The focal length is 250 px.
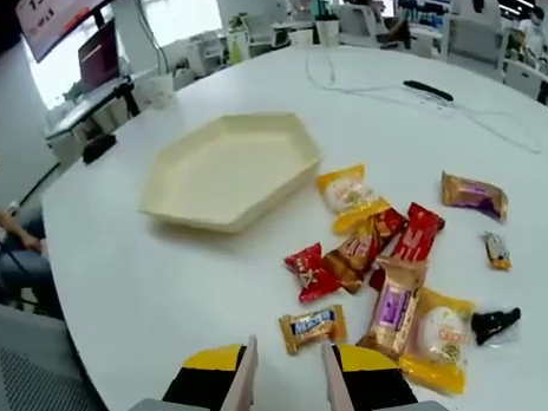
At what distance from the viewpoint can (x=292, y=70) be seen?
24.49 inches

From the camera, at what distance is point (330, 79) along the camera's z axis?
51.3cm

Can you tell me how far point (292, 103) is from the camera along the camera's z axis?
0.429 metres

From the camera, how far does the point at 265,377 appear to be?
0.133 meters

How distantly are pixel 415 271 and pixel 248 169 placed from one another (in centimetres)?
20.8

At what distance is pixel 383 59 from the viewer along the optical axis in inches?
26.04

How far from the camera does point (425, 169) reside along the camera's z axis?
247 mm

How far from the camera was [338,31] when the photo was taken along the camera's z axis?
751mm

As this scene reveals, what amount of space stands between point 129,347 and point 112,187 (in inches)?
10.98

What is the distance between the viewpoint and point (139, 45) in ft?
10.584

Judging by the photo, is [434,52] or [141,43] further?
[141,43]

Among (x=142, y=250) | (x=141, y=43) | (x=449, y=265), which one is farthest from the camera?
(x=141, y=43)

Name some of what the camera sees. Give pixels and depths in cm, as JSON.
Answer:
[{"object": "small blue-labelled snack bar", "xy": [313, 326], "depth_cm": 14.7}]

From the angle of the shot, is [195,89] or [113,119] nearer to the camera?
[195,89]

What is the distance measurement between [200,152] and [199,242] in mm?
160

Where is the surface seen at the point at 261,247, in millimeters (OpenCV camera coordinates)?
(-11, 35, 210)

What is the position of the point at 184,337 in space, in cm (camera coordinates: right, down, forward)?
(-6.9, 9.7, 16.1)

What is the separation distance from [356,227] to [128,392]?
232 mm
